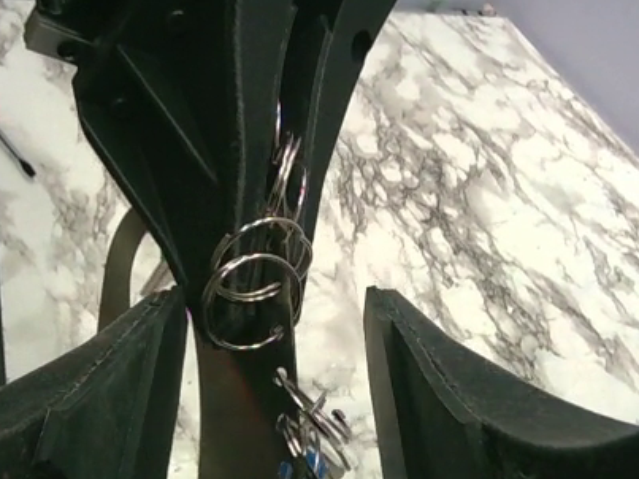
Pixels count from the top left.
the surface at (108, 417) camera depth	9.0 centimetres
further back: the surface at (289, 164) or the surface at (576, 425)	the surface at (289, 164)
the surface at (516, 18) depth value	92.3 centimetres
